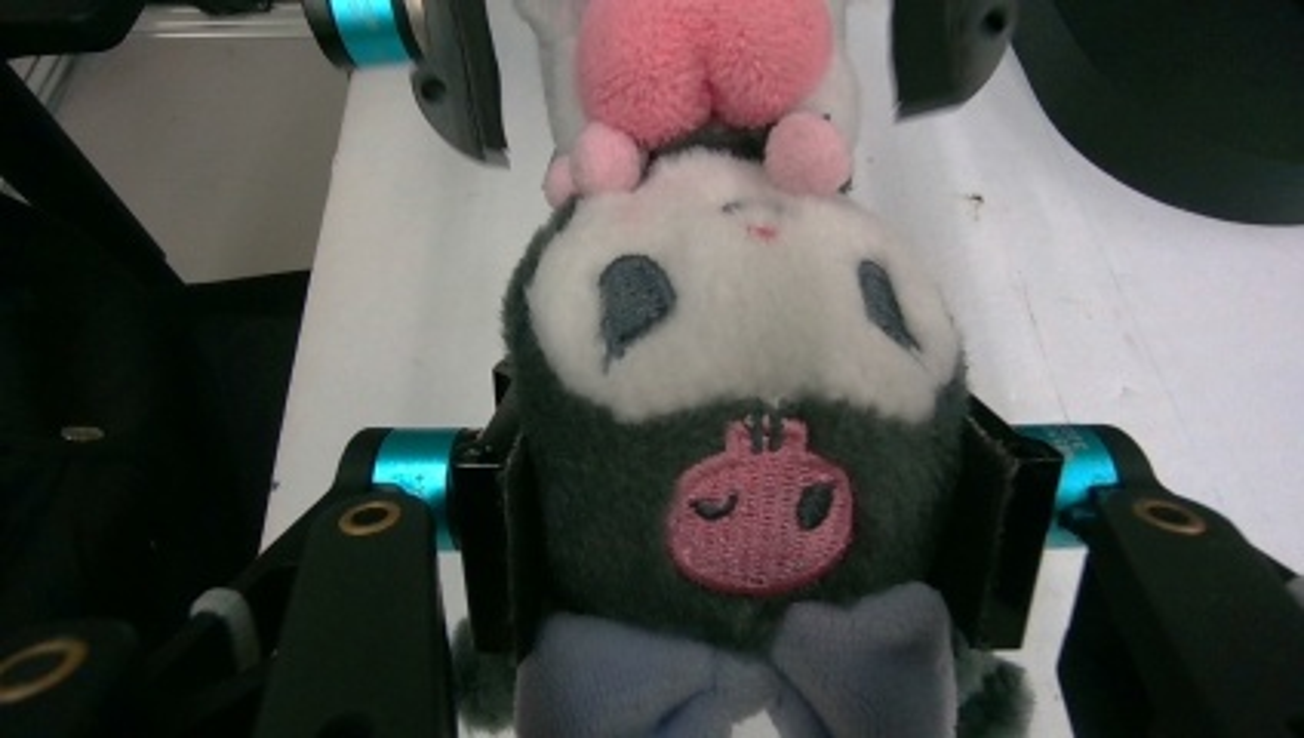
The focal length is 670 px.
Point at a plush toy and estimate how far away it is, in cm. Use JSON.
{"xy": [736, 342], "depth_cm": 5.5}
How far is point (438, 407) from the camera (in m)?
0.227
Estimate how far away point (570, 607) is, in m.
0.062
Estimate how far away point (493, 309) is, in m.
0.243
